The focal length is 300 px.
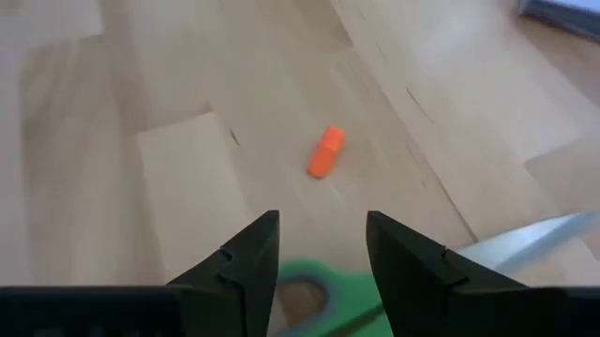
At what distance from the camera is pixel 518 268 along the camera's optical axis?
0.13 meters

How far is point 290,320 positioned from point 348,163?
0.07m

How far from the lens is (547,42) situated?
190 millimetres

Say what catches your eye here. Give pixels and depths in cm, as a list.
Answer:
- tiny red eraser (326,153): 14.4 cm
- blade (534,238): 13.0 cm

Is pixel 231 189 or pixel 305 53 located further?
pixel 305 53

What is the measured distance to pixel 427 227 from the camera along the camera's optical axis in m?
0.14

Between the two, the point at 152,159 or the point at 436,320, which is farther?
the point at 152,159

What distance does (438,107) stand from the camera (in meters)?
0.17

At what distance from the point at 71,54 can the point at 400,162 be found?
0.20 metres

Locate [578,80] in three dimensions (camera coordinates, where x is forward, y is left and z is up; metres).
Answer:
(0.176, -0.165, 0.052)

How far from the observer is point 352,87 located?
6.65 inches

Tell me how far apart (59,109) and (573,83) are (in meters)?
0.29

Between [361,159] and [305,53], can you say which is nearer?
[361,159]

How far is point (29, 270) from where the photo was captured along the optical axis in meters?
0.12

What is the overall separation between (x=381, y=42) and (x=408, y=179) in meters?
0.09

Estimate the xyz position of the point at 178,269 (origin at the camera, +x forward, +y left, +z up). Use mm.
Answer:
(124, 49, -41)

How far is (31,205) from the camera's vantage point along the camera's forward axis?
13.4cm

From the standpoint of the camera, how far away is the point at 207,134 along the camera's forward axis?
0.502 ft
